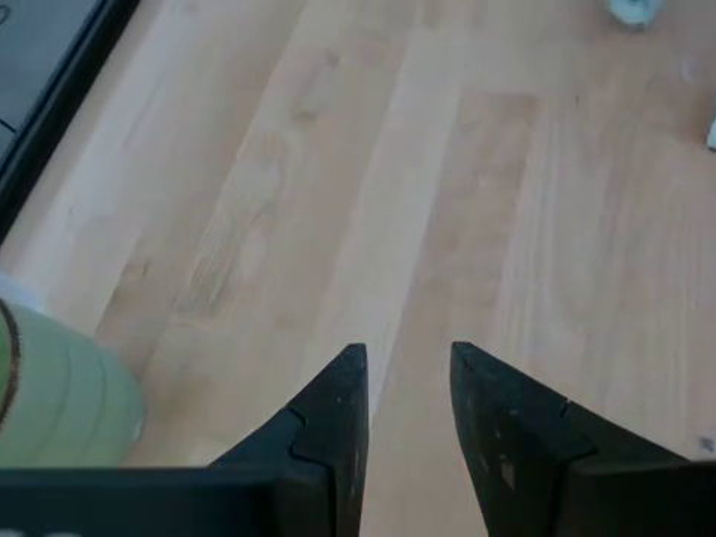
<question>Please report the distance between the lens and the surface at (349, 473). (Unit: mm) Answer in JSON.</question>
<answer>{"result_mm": 71}</answer>
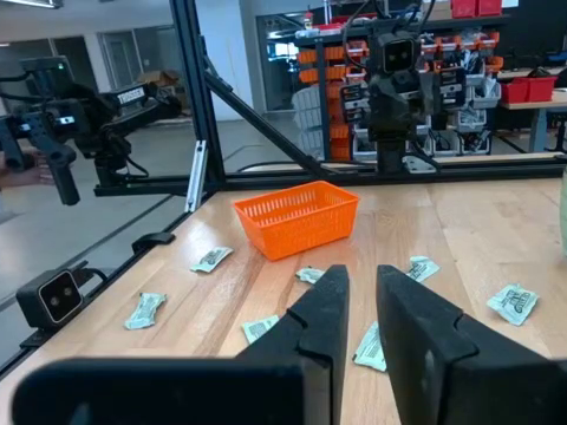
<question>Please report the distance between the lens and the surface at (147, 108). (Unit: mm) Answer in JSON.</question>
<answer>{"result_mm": 773}</answer>
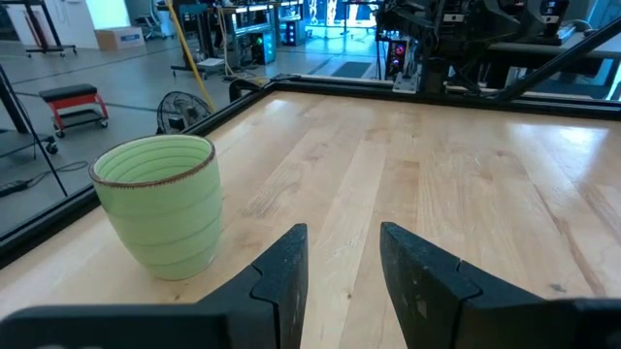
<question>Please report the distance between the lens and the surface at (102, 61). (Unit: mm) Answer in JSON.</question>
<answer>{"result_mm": 5093}</answer>
